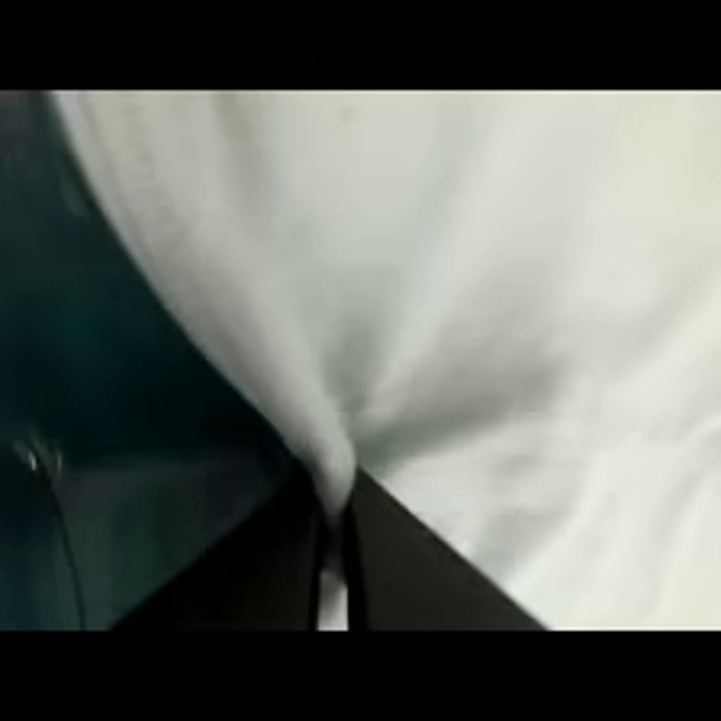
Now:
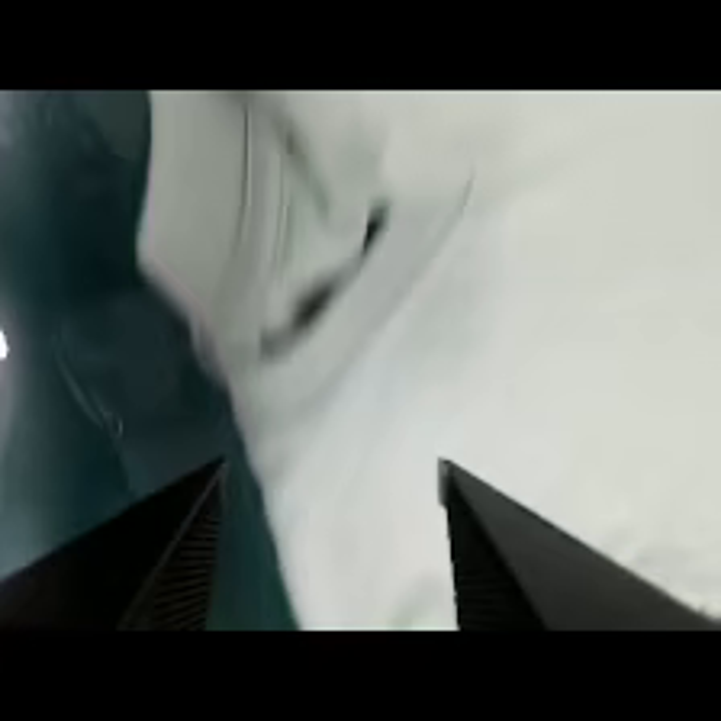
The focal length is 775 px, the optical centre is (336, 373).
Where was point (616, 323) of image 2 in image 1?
out of view
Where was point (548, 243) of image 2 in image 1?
out of view
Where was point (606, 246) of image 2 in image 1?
out of view
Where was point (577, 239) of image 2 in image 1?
out of view
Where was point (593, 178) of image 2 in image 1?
out of view
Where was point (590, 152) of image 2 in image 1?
out of view
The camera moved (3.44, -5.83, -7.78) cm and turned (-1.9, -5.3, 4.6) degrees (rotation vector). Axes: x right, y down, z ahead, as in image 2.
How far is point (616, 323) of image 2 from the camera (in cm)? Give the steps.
Same point in image 1: out of view, so can't triangulate
Depth ≈ 30.3 cm
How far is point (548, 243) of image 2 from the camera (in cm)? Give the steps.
Same point in image 1: out of view, so can't triangulate
Depth ≈ 27.8 cm
